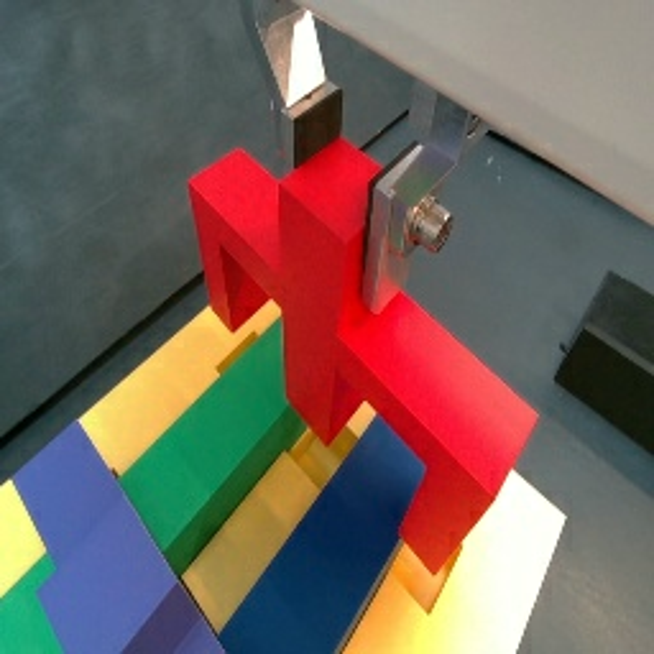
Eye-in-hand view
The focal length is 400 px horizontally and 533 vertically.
What's the distance to the green bar at column 190, row 466 from the camera position? Roughly is fine. Don't use digits.
=> Seven inches.
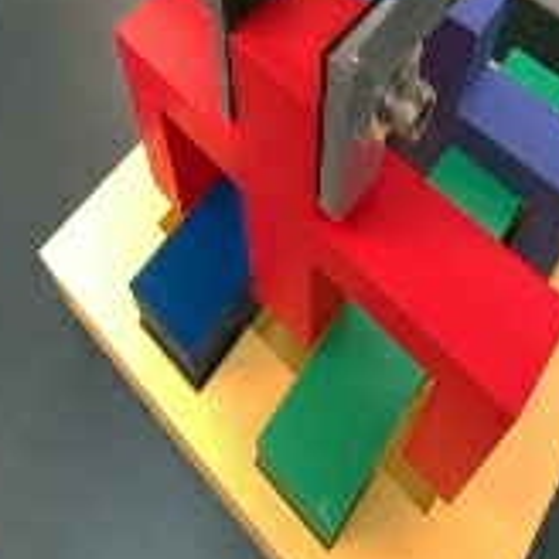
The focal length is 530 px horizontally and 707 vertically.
What's the distance to the purple cross-shaped block at column 506, row 121 from the camera position? Roughly is fine. Don't use digits.
=> Nine inches.
